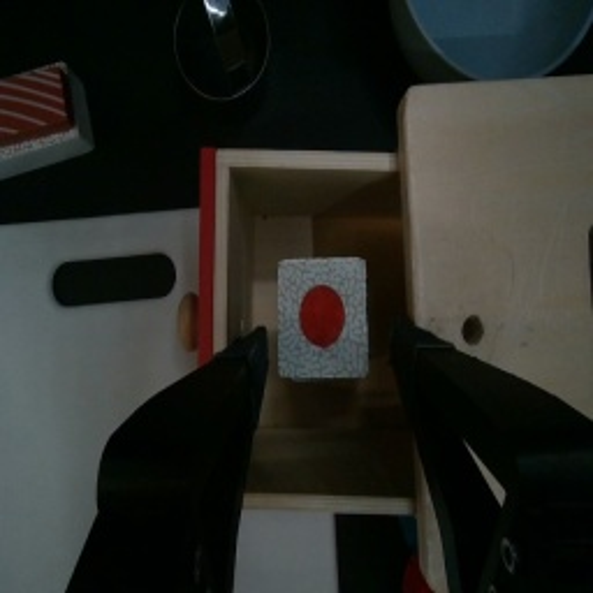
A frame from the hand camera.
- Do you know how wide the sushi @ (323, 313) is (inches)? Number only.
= 1.5
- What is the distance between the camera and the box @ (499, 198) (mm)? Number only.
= 148
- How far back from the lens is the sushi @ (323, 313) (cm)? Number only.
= 15.6
